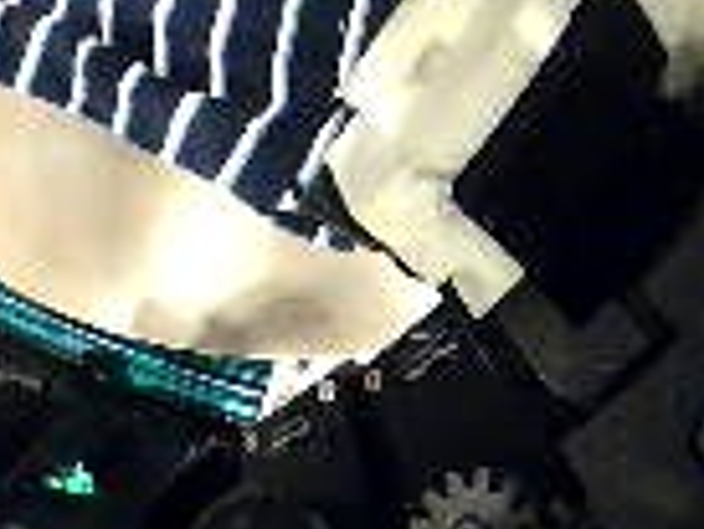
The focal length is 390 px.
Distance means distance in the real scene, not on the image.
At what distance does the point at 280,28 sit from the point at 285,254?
11.0 cm

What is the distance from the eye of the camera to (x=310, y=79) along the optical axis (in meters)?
0.156

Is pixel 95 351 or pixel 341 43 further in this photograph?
pixel 95 351

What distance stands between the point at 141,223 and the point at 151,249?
0.017 metres

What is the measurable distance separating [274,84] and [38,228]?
0.588ft

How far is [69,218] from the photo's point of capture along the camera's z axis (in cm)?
18.8

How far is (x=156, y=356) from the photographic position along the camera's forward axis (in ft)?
1.070

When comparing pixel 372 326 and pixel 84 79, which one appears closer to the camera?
pixel 84 79

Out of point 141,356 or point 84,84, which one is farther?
point 141,356

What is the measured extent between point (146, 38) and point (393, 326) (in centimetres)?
19.6

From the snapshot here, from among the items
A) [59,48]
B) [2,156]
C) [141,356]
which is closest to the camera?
[59,48]

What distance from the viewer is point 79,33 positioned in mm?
127

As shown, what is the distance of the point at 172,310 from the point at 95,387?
0.194 metres

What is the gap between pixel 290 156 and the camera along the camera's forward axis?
159 millimetres

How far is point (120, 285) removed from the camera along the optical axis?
0.211m

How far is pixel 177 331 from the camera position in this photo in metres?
0.228

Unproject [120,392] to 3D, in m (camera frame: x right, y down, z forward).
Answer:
(-0.217, 0.142, 0.345)

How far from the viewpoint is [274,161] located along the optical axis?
6.20 inches

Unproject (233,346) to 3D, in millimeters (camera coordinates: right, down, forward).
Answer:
(-68, 52, 233)

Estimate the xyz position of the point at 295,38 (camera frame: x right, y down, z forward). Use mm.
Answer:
(-19, -95, 146)

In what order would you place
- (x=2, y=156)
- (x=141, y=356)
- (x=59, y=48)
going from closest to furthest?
1. (x=59, y=48)
2. (x=2, y=156)
3. (x=141, y=356)

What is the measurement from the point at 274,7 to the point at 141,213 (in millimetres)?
128

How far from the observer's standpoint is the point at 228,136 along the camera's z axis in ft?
0.490
